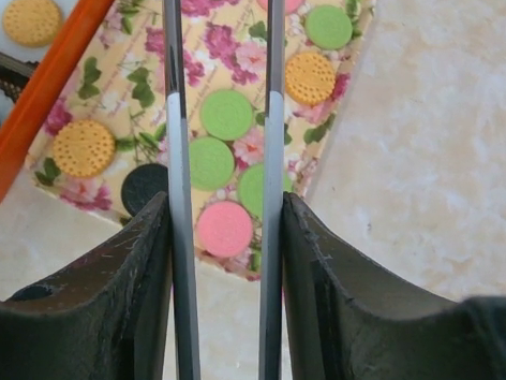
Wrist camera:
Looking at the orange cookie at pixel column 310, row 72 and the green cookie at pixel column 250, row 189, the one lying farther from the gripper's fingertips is the orange cookie.
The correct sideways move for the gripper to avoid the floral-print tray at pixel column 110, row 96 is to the right.
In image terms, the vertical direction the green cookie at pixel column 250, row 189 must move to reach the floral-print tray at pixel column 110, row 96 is up.
